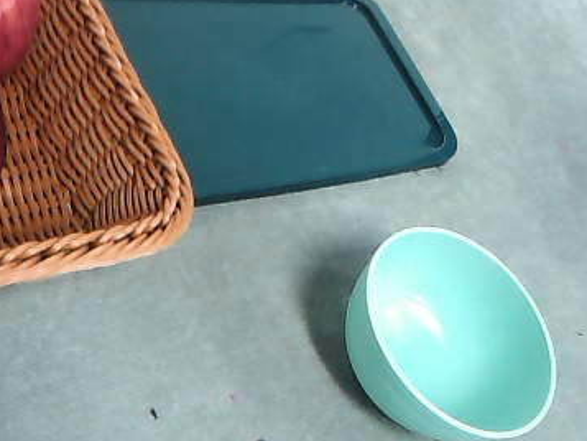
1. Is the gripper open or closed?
The gripper isn't visible in the photo, so it can't be determined.
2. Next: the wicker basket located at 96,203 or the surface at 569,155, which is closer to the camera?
The wicker basket located at 96,203.
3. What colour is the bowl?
Light turquoise
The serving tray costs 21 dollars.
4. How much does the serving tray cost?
The serving tray costs 21 dollars.
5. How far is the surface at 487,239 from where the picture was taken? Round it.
54 cm.
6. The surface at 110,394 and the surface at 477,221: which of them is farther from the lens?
The surface at 477,221.
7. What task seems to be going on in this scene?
Possibly moving fruit between containers
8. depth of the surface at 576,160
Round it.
65 cm.
